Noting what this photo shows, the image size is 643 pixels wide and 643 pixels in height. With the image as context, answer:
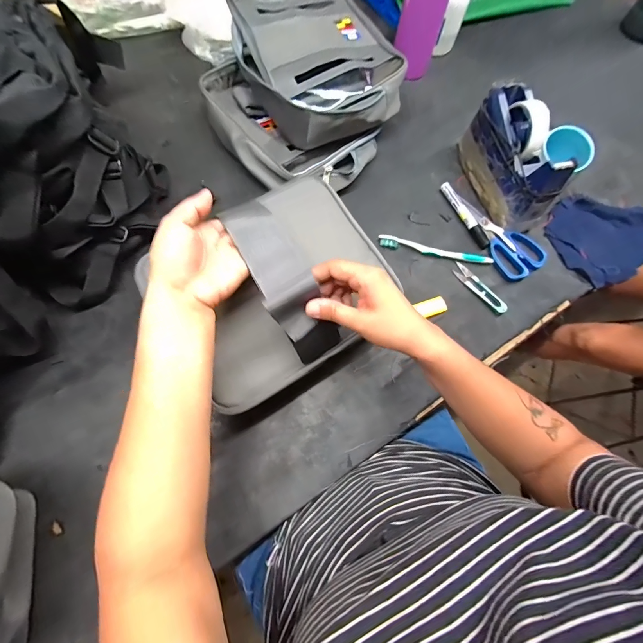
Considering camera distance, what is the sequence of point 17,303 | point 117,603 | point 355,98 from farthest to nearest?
point 355,98 → point 17,303 → point 117,603

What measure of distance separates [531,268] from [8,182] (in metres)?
0.674

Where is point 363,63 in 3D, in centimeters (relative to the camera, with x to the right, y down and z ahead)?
(6.8, -41.5, 49.8)

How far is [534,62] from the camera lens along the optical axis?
0.846 metres

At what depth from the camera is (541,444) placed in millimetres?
300

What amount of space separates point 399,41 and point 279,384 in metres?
0.677

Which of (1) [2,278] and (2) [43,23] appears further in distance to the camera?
(2) [43,23]

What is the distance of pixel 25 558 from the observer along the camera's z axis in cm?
32.6

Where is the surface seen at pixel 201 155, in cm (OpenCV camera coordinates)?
(-21.3, -29.6, 55.1)

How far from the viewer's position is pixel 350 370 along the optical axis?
1.402ft

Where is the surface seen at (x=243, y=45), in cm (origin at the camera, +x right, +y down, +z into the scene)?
(-12.3, -43.2, 48.5)

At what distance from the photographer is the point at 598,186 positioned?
0.563 meters

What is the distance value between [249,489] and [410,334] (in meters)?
0.273

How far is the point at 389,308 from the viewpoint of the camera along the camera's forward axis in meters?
0.274

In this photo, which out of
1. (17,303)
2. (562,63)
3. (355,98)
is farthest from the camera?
(562,63)

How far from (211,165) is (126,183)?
17.1cm

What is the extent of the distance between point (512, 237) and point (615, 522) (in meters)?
0.423

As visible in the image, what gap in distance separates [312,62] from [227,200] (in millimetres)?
258

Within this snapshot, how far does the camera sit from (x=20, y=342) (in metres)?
0.375

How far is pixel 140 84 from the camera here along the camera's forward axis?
69.5 cm

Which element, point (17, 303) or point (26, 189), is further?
point (17, 303)

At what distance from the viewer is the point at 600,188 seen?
1.852 ft

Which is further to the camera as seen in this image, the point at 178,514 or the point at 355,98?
the point at 355,98
